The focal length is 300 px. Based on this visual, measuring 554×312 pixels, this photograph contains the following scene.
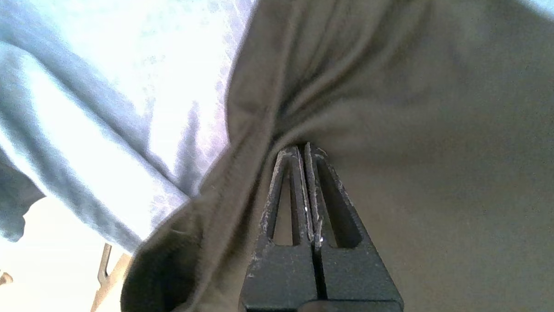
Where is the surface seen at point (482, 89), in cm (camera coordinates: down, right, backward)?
(-2.8, 8.7, -12.4)

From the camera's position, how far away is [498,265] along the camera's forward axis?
0.141m

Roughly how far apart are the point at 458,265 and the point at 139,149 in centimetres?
17.2

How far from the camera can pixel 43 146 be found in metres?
0.156

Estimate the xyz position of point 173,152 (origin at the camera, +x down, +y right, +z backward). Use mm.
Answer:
(-2, -52, -150)

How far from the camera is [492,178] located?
0.132 metres

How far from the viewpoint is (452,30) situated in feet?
0.387

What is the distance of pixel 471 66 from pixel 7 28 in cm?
23.2

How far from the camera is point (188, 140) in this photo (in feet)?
0.485

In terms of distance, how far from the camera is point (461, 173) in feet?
0.436

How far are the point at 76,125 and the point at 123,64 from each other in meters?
0.041

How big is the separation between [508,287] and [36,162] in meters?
0.249

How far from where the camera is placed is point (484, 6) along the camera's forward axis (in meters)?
0.116

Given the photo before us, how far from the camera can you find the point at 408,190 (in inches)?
5.39

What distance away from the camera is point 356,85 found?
127mm

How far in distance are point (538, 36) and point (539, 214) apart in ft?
0.253

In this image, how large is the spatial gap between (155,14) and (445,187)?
159 millimetres

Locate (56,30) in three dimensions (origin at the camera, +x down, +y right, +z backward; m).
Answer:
(-0.067, -0.118, -0.157)
